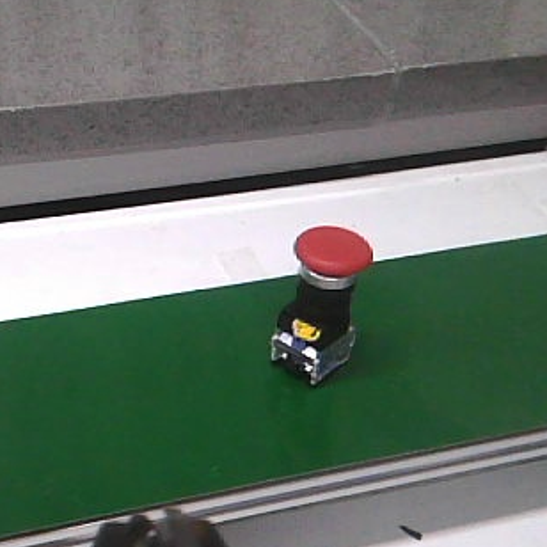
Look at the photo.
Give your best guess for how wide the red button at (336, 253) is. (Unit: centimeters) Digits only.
3.7

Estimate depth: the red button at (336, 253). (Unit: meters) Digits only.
0.421

